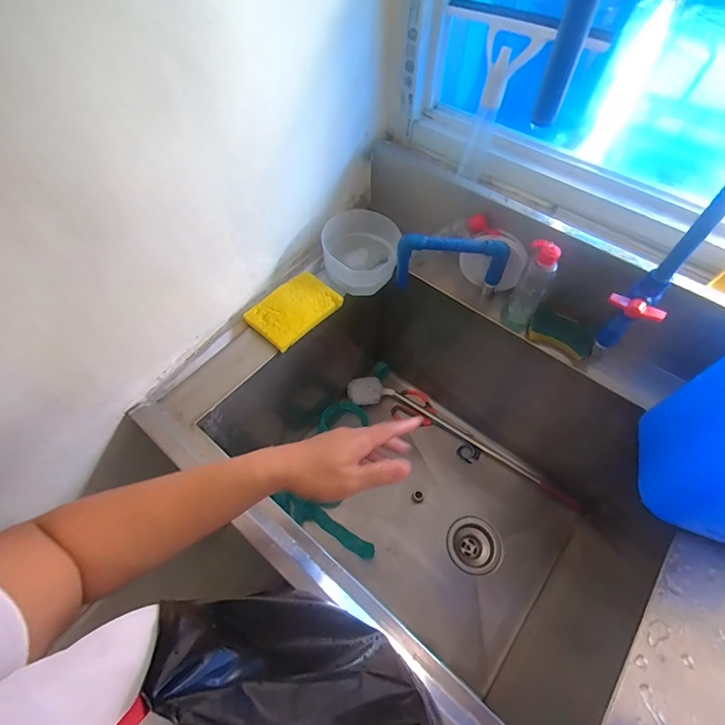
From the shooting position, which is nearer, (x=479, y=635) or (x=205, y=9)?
(x=205, y=9)

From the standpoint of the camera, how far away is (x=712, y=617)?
0.466 m

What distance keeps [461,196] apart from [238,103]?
1.196ft

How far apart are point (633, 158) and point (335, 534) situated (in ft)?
3.023

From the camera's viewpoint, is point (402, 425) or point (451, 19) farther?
point (451, 19)

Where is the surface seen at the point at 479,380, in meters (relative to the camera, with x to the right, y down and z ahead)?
(0.301, 0.046, 1.027)

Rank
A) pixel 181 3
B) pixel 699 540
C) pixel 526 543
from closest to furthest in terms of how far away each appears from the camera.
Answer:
pixel 181 3
pixel 699 540
pixel 526 543

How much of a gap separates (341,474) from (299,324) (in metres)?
0.331

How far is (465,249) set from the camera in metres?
0.636

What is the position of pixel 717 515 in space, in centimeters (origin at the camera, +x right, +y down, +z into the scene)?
(39.7, 17.1, 44.5)

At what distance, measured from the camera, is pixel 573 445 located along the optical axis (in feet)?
3.889

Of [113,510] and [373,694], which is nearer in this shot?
[373,694]

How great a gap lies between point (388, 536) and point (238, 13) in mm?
895

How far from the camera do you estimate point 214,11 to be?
16.32 inches

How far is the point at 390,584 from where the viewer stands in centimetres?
82.5

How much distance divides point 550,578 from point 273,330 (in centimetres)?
73.9

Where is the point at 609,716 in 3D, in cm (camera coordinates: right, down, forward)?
(26.2, 37.7, 42.3)

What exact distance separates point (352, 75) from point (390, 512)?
2.725 ft

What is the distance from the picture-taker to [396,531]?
2.847ft

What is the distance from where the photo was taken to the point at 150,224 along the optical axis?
42.6 centimetres

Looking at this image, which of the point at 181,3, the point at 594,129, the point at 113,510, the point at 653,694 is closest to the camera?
the point at 113,510

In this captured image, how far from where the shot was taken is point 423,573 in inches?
32.99

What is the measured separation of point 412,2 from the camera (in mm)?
590
